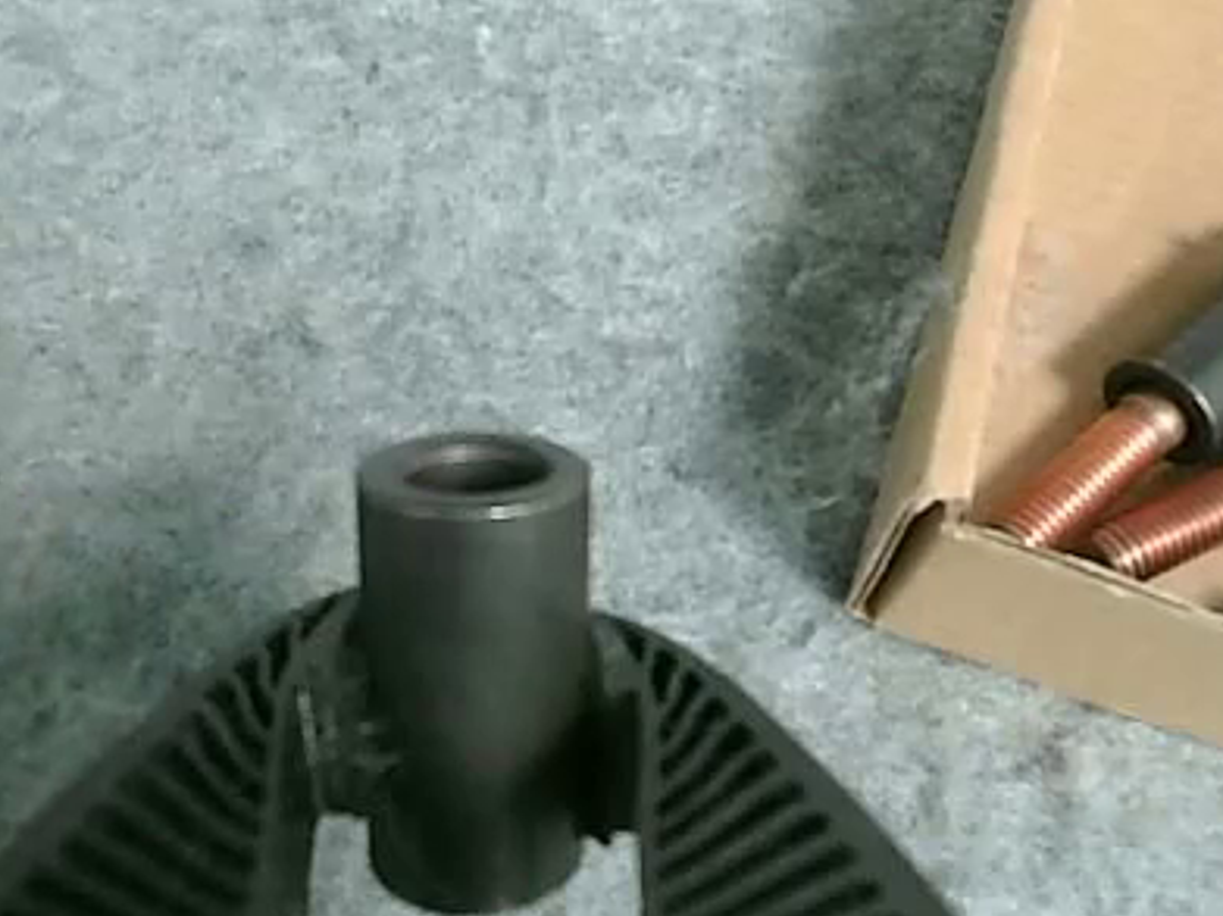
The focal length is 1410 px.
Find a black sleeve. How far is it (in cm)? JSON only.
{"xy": [470, 623], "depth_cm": 10.7}
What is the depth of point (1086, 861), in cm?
16.7
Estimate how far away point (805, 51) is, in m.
0.230
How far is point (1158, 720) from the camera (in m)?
0.174
